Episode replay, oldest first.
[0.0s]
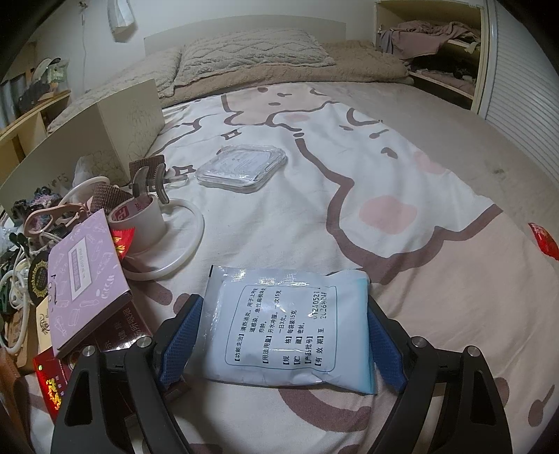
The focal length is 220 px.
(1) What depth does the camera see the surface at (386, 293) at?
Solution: 0.102 metres
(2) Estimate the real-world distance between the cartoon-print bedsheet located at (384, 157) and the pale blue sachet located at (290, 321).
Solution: 0.193 metres
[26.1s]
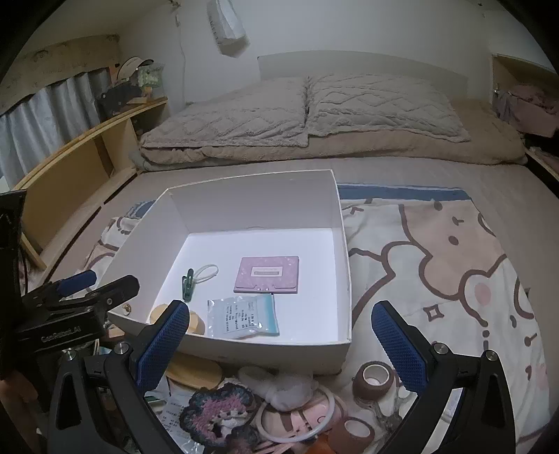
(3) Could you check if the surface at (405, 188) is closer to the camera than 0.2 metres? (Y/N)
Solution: N
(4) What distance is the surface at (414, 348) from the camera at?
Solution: 0.065 metres
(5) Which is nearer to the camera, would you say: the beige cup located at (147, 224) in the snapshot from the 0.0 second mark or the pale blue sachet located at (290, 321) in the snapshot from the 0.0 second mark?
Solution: The pale blue sachet
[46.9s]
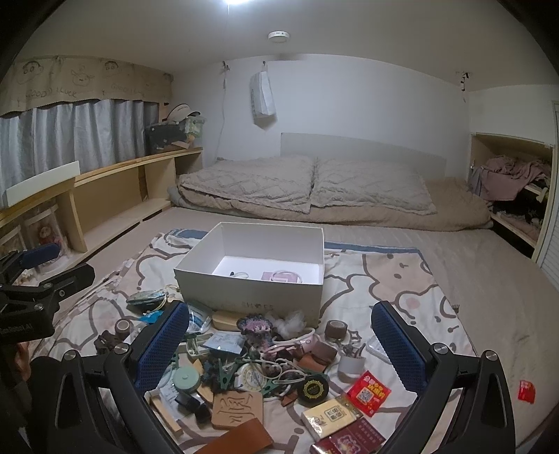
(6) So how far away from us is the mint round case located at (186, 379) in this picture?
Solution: 0.270 metres
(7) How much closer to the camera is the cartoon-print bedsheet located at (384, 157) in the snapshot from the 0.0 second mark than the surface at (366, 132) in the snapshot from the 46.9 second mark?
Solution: 0.956 metres
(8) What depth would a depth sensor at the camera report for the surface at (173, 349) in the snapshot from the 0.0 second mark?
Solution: 0.071 metres
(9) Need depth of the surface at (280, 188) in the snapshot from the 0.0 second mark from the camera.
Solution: 0.177 metres
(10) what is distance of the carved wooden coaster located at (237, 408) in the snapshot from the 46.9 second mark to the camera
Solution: 0.240 metres
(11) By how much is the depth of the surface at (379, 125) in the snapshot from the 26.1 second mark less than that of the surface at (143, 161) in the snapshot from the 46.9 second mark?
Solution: 0.205 metres
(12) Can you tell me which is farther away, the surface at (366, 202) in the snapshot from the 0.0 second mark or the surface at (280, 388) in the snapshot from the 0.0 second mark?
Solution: The surface at (366, 202) in the snapshot from the 0.0 second mark
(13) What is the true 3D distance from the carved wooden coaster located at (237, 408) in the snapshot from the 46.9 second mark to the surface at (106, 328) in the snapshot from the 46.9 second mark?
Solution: 0.347 metres
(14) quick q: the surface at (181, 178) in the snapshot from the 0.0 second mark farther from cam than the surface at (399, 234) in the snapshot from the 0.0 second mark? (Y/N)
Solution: Y
